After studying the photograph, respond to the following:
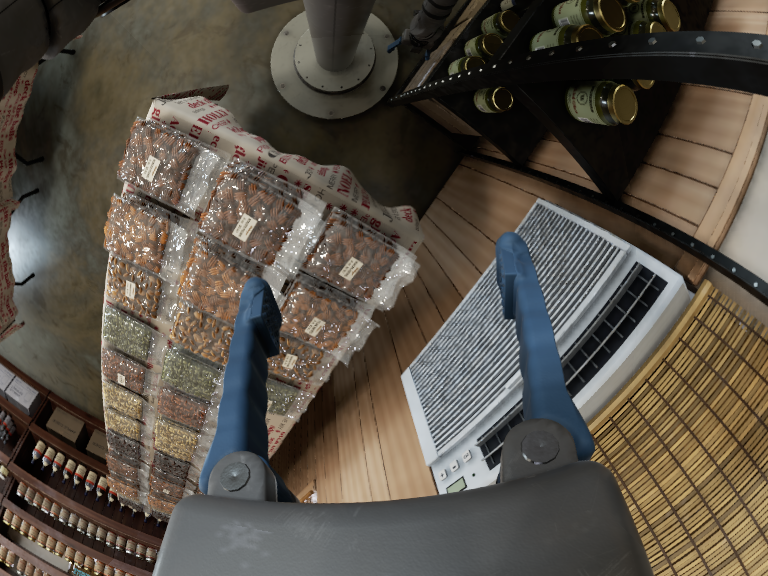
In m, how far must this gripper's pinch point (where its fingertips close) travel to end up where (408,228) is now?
0.625

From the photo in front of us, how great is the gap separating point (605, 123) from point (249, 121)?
1.334 metres

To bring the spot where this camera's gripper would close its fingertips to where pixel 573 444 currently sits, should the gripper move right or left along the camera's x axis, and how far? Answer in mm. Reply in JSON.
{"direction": "right", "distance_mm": 44}

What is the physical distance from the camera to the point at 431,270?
1260 millimetres

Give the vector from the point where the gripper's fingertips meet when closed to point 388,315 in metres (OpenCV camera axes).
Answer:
(0.020, 0.127, 1.244)

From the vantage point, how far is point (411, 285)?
135.4 cm

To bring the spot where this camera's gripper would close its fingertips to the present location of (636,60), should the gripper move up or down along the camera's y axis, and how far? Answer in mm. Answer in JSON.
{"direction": "up", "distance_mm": 187}

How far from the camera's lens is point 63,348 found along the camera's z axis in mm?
1537

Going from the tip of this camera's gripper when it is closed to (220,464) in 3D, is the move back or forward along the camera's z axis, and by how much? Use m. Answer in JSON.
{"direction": "back", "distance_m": 0.105}

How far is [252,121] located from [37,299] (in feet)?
6.689

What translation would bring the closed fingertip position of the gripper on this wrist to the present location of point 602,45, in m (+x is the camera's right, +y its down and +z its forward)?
(0.210, -0.227, 0.018)

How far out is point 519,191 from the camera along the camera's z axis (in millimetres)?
963

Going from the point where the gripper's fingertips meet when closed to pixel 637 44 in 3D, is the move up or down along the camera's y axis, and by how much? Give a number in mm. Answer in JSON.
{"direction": "up", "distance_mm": 201}

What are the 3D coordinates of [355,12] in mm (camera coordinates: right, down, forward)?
(-52, -507, 440)

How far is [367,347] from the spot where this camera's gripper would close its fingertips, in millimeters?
1321

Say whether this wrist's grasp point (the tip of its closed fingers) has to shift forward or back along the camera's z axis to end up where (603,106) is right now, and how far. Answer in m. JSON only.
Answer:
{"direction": "forward", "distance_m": 0.191}

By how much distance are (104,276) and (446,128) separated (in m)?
2.005

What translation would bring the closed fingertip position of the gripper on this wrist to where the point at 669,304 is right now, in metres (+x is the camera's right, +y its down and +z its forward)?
(0.458, 0.032, 0.196)

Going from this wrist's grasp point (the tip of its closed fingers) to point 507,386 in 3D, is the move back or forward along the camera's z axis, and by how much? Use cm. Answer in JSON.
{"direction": "forward", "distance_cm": 38.9}

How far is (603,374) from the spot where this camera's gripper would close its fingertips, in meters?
0.464
